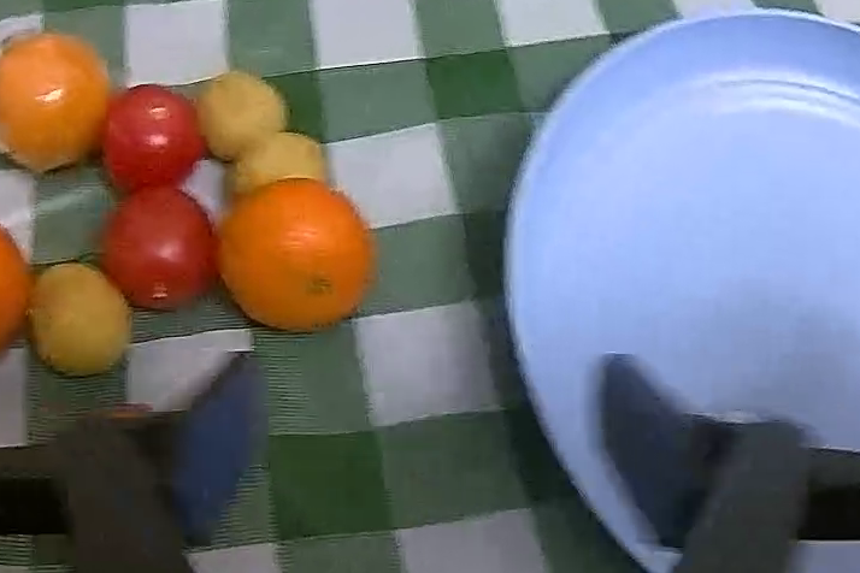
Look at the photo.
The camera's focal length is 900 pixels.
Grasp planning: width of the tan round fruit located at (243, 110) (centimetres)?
2.3 centimetres
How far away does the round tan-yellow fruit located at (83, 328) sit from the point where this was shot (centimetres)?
19.5 centimetres
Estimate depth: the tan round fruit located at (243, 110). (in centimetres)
24.0 centimetres
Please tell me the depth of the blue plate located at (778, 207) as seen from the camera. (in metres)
0.251 metres
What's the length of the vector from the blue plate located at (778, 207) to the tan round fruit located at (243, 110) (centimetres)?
15.7 centimetres
